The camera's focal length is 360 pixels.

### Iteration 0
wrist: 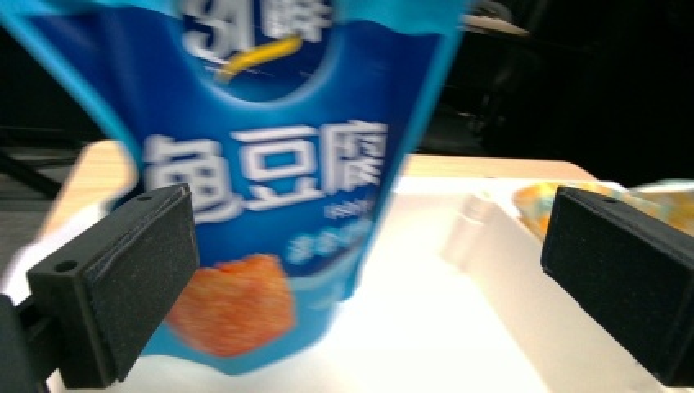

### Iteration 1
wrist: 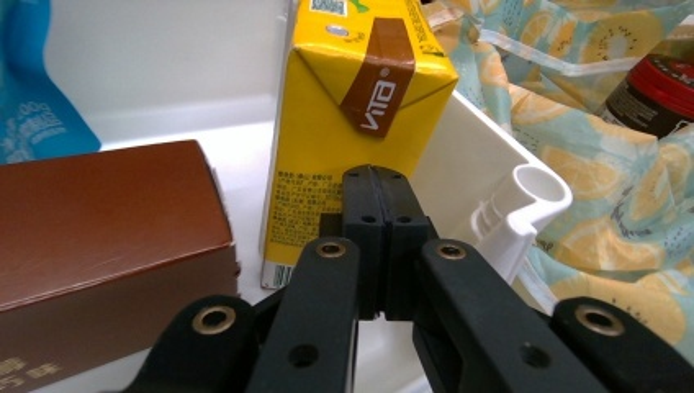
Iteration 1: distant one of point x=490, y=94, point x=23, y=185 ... Point x=490, y=94
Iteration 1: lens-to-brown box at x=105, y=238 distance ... 96 millimeters
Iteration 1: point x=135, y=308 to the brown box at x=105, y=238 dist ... 24 millimeters
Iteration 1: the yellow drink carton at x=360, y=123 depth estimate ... 83 millimeters
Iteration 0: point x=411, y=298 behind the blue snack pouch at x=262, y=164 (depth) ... 144 millimeters
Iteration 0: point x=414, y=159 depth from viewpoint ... 549 millimeters
